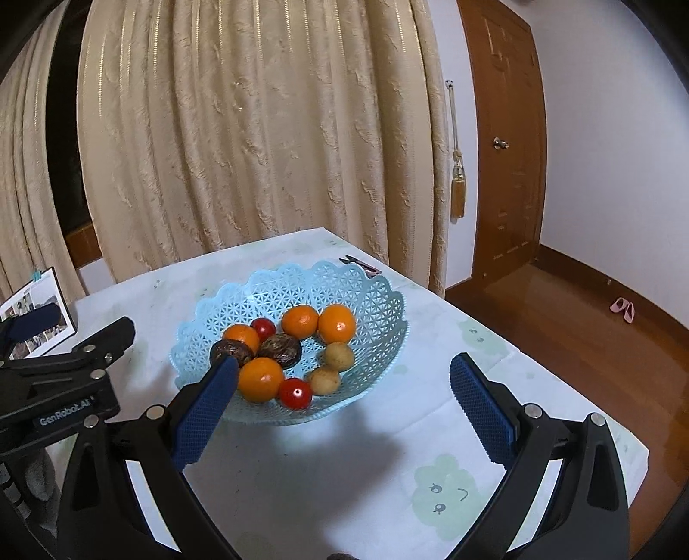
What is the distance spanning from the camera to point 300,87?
0.638 m

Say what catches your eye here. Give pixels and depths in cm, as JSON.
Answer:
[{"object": "blue lattice basket", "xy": [379, 302], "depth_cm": 25.9}, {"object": "table", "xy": [379, 465], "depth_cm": 14.9}]

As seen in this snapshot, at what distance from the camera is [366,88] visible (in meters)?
0.651

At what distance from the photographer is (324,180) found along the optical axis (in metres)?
0.774

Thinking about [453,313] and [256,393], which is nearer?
[256,393]

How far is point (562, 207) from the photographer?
4.918 ft

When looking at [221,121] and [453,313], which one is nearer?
[453,313]

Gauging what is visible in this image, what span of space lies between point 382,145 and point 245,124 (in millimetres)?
467

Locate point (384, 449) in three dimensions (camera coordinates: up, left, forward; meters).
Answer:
(-0.119, -0.031, 0.160)

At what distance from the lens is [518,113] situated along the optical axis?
3.771ft

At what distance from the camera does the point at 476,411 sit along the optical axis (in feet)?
0.256

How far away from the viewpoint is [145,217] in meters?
0.560

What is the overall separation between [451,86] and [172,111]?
112.2 cm

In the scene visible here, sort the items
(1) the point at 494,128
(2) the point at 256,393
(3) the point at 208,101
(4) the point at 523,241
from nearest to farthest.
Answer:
(2) the point at 256,393 < (3) the point at 208,101 < (1) the point at 494,128 < (4) the point at 523,241

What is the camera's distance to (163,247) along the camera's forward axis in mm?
578

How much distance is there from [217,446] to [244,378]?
0.065 metres

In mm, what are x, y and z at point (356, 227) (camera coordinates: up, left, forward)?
(190, -51, 894)

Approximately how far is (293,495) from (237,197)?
0.759 meters
